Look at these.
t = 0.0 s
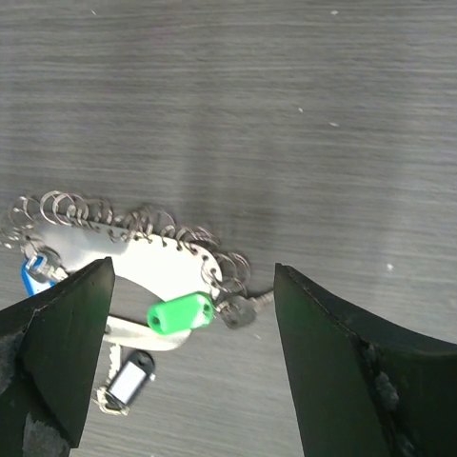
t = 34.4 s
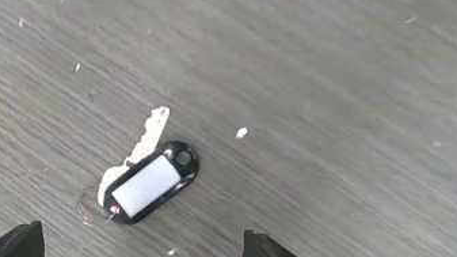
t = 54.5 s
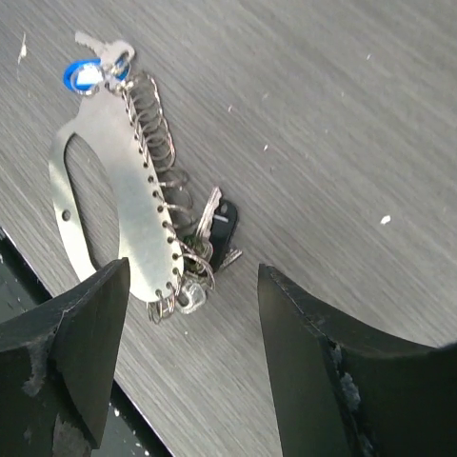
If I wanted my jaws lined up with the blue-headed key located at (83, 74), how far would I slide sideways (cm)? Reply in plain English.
8 centimeters to the left to line up with the blue-headed key located at (83, 74).
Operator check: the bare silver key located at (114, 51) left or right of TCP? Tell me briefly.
Easy: left.
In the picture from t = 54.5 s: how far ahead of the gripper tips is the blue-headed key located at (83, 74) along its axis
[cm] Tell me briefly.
Around 17 centimeters forward.
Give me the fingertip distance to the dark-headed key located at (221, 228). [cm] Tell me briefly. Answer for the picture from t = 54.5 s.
My estimate: 8 centimeters.
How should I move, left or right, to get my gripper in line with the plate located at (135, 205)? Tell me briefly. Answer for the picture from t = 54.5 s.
Left.
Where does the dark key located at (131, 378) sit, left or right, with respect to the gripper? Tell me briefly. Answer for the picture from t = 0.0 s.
Left for the dark key located at (131, 378).
